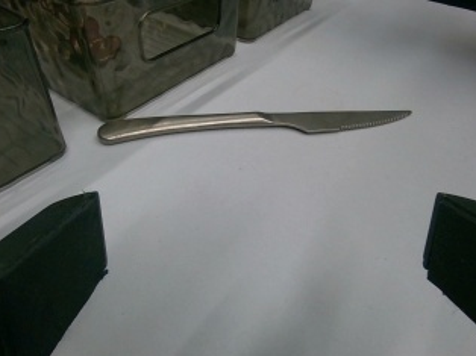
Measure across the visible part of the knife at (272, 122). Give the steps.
Real size: about 22.8 cm
Endpoints: (97, 132), (407, 116)
Size in pixels = sqrt((407 - 97)^2 + (132 - 116)^2) = 310 px
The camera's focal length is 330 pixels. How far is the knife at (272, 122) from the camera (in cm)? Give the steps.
Depth = focal length * real size / size in pixels = 330 * 22.8 / 310 = 24.3 cm
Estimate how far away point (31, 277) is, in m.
0.060
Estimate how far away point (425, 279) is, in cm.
16.0
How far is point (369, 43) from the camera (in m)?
0.349
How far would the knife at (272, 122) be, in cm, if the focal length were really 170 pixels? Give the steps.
Depth = focal length * real size / size in pixels = 170 * 22.8 / 310 = 12.5 cm
